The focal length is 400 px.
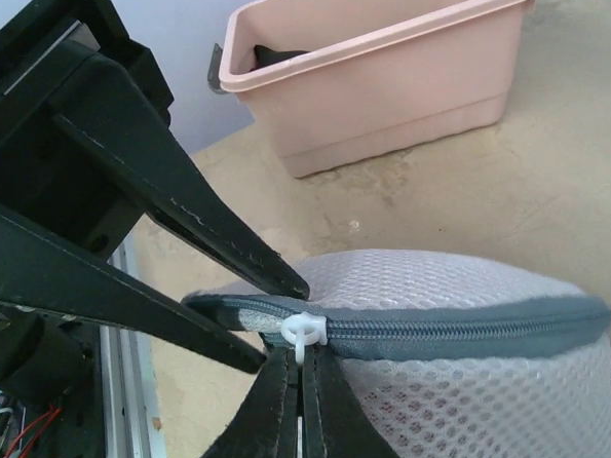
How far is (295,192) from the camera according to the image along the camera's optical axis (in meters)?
0.46

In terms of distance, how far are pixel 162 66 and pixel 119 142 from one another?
0.50 metres

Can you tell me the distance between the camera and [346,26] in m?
0.52

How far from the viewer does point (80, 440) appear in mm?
317

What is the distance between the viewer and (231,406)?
0.31m

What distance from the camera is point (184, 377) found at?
34.1cm

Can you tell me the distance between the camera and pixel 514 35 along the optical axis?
35.4 centimetres

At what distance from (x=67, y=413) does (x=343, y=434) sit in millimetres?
372

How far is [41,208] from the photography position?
3.97 inches

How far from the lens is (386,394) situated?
0.325 ft

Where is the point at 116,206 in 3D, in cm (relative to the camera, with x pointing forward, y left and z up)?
(12.6, 6.0, 0.7)

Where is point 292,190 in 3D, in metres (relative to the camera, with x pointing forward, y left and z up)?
(0.464, 0.015, 0.044)

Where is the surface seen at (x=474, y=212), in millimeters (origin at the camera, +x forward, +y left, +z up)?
(369, -155, 15)

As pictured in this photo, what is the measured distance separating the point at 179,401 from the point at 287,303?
27.5 centimetres

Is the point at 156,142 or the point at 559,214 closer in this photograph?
the point at 156,142

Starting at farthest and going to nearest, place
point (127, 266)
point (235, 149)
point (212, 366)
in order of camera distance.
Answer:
point (235, 149), point (127, 266), point (212, 366)

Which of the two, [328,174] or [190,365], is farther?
[328,174]

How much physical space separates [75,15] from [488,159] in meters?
0.39

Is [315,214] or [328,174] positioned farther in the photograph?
[328,174]

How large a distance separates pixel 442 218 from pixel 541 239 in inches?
3.24

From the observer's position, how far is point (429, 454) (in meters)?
0.10

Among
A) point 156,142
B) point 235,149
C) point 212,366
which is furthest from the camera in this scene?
point 235,149

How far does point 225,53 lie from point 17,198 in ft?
1.17
